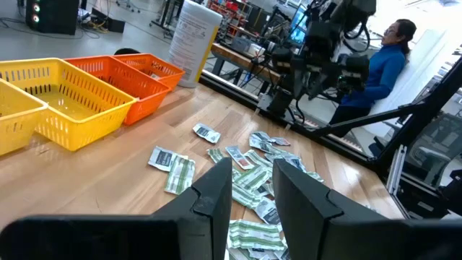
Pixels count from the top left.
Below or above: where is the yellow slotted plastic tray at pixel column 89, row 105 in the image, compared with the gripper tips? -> above
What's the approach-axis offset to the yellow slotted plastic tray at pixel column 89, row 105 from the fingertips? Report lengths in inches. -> 10.8in
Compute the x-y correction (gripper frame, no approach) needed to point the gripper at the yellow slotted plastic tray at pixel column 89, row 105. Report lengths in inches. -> left by 9.7in / down by 1.3in
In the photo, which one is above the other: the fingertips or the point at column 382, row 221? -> the fingertips
